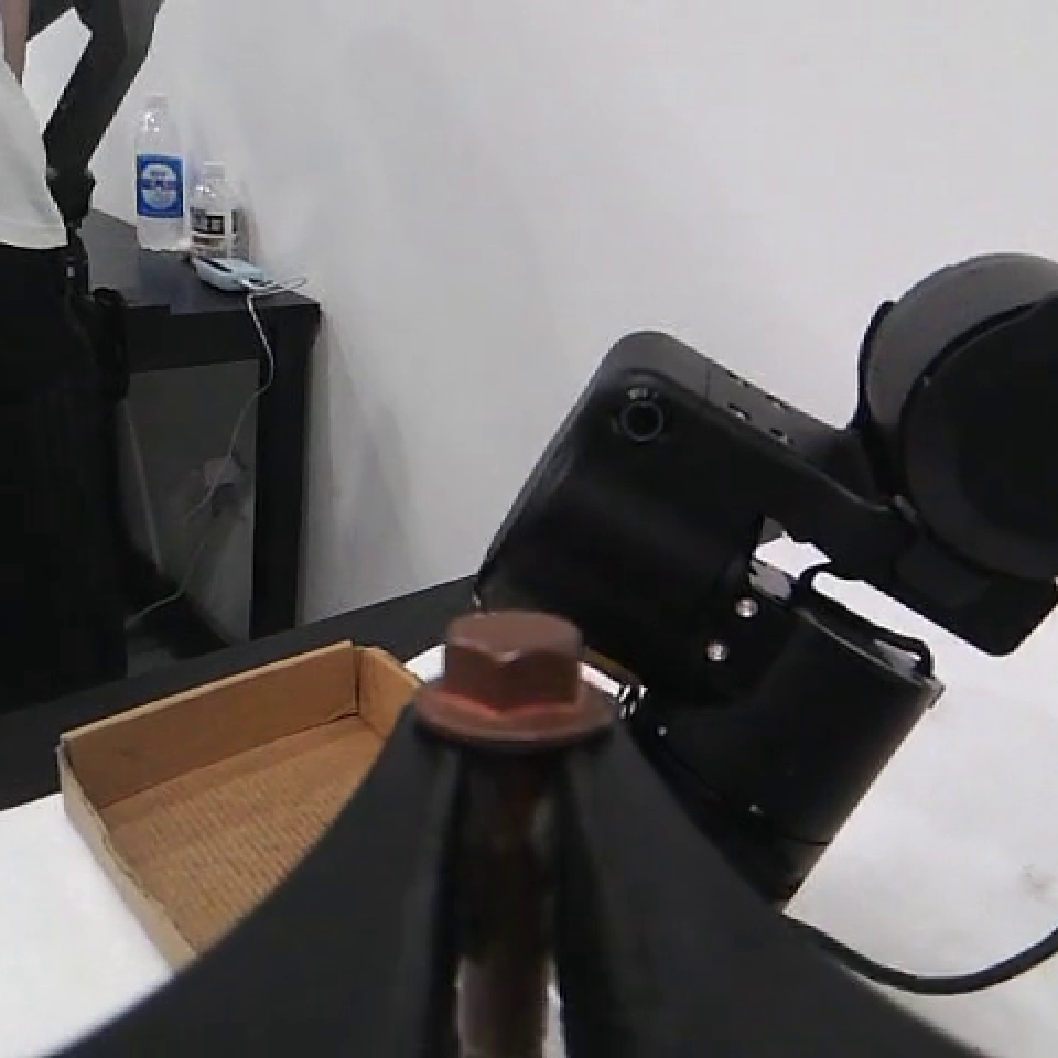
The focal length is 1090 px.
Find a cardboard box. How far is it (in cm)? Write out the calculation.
Location: (219, 772)
Edge pixels: (100, 865), (399, 666)
Size in pixels = √((399 − 100)² + (865 − 666)²) = 359 px
Physical size ≈ 16.7 cm
Distance from the camera = focal length × physical size ÷ size in pixels = 1090 × 16.7 ÷ 359 = 50.7 cm
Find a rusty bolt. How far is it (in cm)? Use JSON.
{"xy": [512, 666], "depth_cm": 10.4}
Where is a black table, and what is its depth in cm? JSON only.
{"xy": [197, 320], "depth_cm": 145.6}
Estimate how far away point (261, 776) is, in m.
0.518
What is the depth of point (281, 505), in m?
1.667
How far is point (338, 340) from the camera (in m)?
1.479
